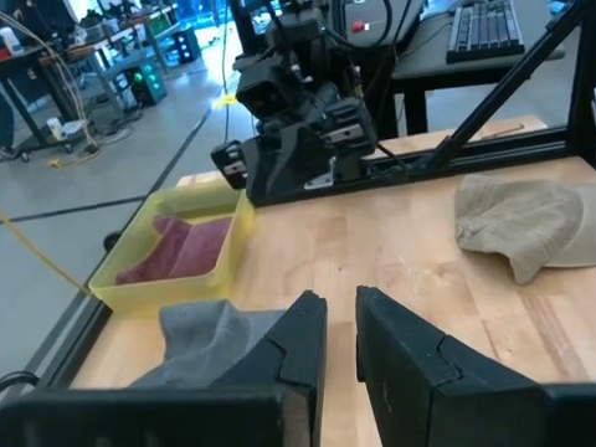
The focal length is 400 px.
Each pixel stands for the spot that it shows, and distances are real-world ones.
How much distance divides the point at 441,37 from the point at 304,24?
0.853 meters

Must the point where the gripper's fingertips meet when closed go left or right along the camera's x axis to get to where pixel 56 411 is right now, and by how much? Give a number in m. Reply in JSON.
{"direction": "left", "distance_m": 0.032}

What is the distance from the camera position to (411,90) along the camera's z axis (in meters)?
0.980

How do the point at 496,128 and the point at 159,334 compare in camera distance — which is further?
the point at 496,128

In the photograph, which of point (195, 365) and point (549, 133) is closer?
point (195, 365)

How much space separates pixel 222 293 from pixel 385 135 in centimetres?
70.1

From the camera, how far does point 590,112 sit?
59.2 cm

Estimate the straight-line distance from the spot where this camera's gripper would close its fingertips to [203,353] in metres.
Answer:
0.320

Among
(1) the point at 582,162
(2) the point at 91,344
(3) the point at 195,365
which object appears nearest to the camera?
(3) the point at 195,365

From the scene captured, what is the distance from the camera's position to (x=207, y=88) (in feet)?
16.699

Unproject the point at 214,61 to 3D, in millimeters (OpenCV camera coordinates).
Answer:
(-1189, -2294, 5700)

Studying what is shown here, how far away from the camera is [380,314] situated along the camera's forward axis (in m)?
0.085

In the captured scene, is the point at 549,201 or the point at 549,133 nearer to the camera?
the point at 549,201

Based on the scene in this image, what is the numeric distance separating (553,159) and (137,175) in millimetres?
3264

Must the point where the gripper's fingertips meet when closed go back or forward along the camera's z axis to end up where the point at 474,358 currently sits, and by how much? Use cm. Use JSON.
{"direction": "back", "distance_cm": 4.4}

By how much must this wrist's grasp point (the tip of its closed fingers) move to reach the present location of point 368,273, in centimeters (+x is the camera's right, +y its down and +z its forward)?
(8.2, 4.6, 41.8)

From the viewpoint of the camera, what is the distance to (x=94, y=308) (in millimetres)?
578

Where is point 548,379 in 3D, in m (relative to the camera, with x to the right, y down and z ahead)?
(0.227, 0.142, 0.360)

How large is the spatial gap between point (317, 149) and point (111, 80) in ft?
17.073

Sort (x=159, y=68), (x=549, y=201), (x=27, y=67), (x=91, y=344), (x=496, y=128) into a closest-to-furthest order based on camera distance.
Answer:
(x=549, y=201), (x=91, y=344), (x=496, y=128), (x=27, y=67), (x=159, y=68)

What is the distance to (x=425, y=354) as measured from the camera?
0.220 feet

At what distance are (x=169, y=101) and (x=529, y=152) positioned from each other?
5.119 m

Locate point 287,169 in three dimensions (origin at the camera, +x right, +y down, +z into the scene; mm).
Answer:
(-10, -50, 374)

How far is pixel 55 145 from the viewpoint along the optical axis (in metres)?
4.361

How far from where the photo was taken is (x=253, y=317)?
0.456 m

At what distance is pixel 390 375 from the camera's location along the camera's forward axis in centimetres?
7.7

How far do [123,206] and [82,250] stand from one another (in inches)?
19.15
